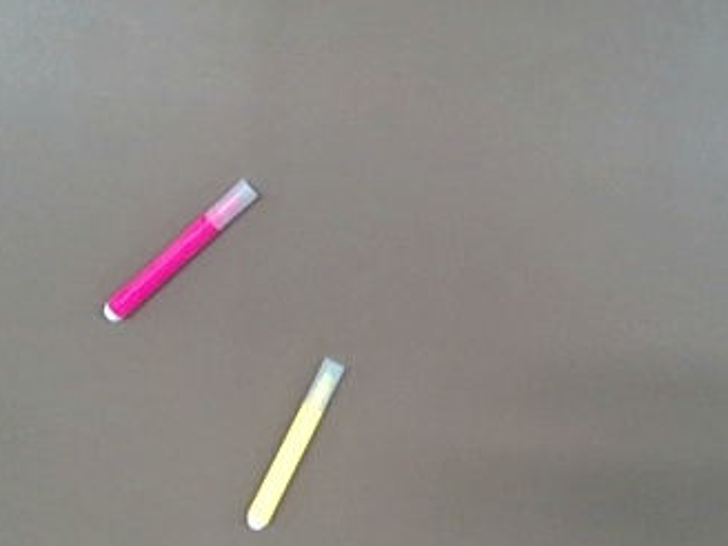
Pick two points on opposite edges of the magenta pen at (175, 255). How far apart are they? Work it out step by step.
Actual size ≈ 13.4 cm
Edge pixels: (107, 318), (251, 186)
Size in the image = √((251 − 107)² + (318 − 186)²) = 195 px
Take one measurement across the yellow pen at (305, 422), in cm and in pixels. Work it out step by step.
Actual size ≈ 13.4 cm
Edge pixels: (253, 528), (336, 362)
Size in the image = √((336 − 253)² + (528 − 362)²) = 186 px
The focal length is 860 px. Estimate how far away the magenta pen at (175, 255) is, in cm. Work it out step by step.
Distance from the camera = focal length × actual size ÷ size in the image = 860 × 13.4 ÷ 195 = 59.1 cm
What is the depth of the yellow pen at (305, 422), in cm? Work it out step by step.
Distance from the camera = focal length × actual size ÷ size in the image = 860 × 13.4 ÷ 186 = 62.0 cm
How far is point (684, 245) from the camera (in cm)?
58.7
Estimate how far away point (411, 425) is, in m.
0.606
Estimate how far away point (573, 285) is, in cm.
59.1
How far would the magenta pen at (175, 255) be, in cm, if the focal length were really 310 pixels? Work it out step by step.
Distance from the camera = focal length × actual size ÷ size in the image = 310 × 13.4 ÷ 195 = 21.3 cm
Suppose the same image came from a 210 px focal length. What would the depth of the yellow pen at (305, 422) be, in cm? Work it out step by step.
Distance from the camera = focal length × actual size ÷ size in the image = 210 × 13.4 ÷ 186 = 15.1 cm
